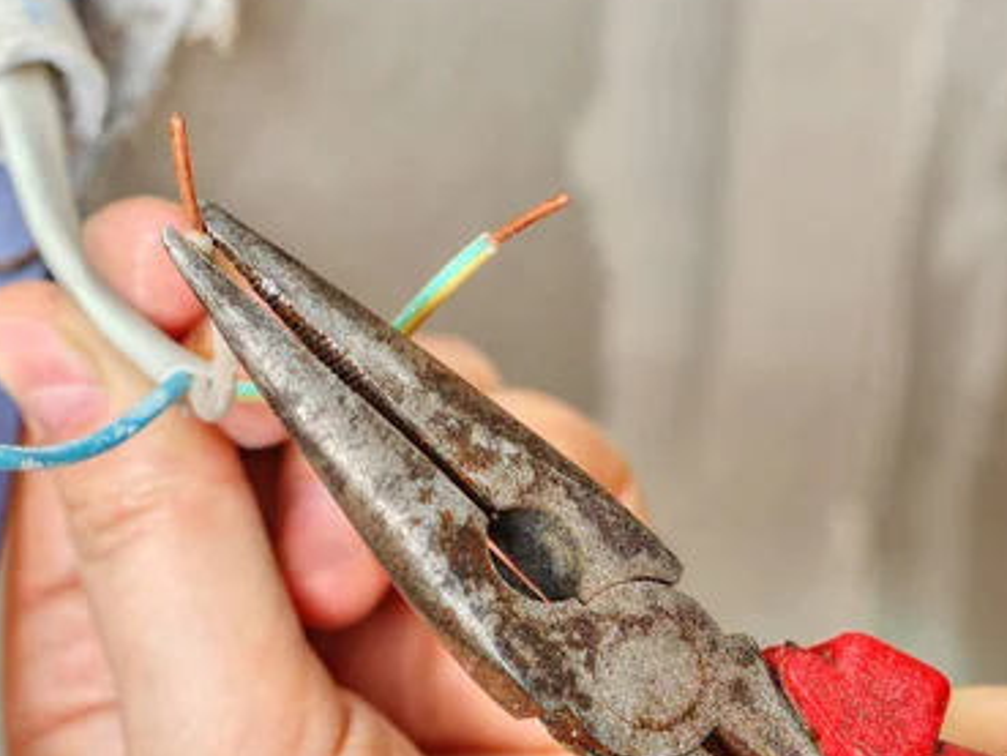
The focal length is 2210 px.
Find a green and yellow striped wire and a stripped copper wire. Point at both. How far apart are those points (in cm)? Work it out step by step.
Green and yellow striped wire: pixel (448, 277), depth ≈ 25.6 cm
Stripped copper wire: pixel (186, 173), depth ≈ 23.4 cm
Gap across the image ≈ 3.1 cm
Depth gap = 25.6 - 23.4 = 2.2 cm
Total distance = sqrt(gap across the image^2 + depth gap^2) = sqrt(3.1^2 + 2.2^2) = 3.8 cm
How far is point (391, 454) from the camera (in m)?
0.24
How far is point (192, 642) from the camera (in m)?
0.29
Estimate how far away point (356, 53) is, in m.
0.37
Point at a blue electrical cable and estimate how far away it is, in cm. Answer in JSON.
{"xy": [9, 451], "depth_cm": 25.2}
